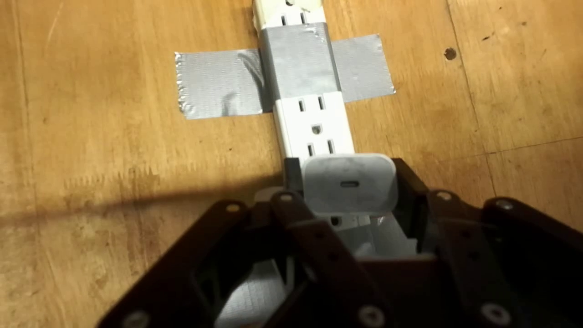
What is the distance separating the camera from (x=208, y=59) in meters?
0.23

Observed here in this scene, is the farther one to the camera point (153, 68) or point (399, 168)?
point (153, 68)

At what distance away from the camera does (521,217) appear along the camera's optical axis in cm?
11.7

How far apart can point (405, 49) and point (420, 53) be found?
0.01m

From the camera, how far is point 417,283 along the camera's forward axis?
0.294ft

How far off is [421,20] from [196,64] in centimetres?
17.2

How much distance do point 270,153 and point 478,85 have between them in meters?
0.17

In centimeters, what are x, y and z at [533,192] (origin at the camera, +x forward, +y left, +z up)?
(24.6, -17.7, -2.0)

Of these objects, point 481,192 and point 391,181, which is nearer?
point 391,181

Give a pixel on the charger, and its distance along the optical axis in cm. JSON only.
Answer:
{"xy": [349, 193], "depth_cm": 15.6}

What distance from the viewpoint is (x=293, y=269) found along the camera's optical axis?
0.10 meters

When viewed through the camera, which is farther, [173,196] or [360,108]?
[360,108]

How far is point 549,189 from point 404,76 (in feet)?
0.45

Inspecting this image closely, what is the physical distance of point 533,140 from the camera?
25.2 centimetres

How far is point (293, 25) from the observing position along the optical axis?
0.695ft

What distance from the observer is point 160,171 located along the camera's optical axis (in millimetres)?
216

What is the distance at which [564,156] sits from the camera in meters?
0.25

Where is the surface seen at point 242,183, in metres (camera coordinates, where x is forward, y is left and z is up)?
(0.222, 0.033, -0.012)
